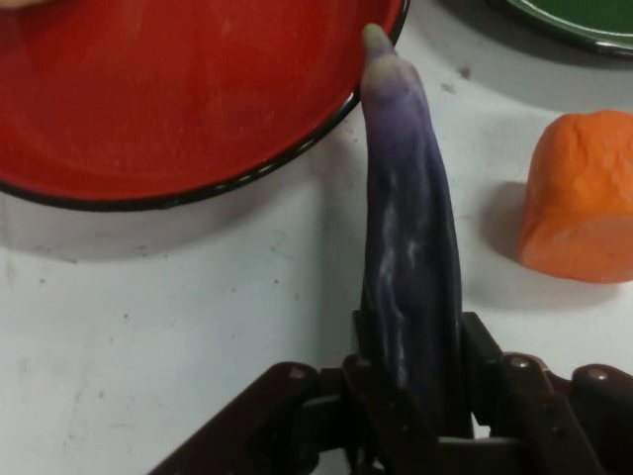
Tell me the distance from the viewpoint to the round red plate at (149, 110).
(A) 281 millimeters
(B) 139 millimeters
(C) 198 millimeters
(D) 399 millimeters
A
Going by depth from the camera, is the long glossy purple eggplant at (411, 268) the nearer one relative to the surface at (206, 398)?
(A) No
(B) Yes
B
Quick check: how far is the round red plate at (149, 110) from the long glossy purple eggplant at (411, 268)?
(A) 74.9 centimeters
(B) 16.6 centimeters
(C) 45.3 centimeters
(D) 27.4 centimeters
B
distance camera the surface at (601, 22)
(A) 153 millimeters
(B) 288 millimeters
B
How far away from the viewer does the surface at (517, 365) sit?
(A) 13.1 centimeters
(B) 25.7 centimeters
A
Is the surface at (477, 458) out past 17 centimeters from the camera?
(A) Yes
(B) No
B
